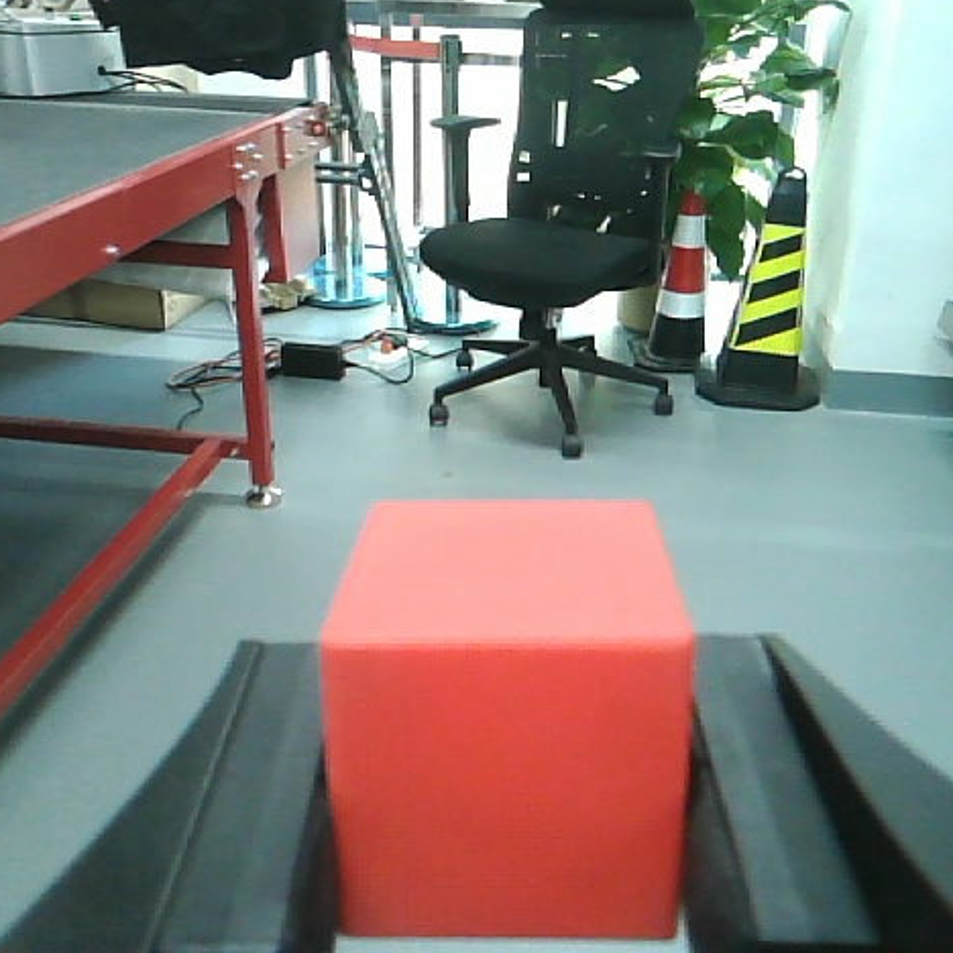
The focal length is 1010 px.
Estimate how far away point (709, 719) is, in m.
0.110
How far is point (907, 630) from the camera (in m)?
1.818
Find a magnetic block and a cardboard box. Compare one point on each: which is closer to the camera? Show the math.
Magnetic block: pixel (508, 642), depth ≈ 8.4 cm
Cardboard box: pixel (155, 306), depth ≈ 320.2 cm
Comparison: 8.4 < 320.2
Answer: magnetic block
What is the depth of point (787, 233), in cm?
266.1
